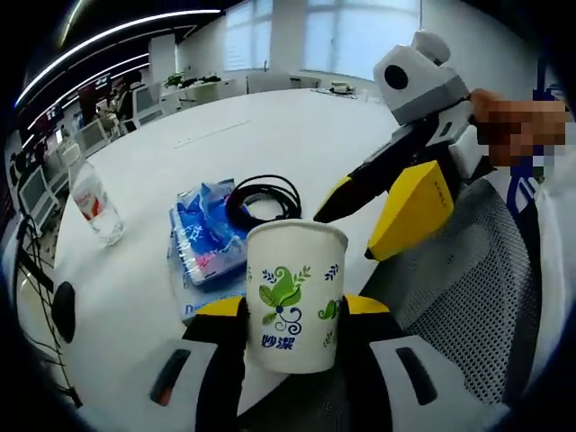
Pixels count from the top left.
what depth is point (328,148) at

The camera is 0.465 m from point (328,148).

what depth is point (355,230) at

The camera is 0.264 m from point (355,230).

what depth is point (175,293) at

The camera is 0.164 m from point (175,293).

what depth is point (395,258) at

The camera is 0.230 m from point (395,258).

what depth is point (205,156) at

The camera is 0.411 m from point (205,156).

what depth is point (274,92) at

The camera is 1.195 m from point (274,92).

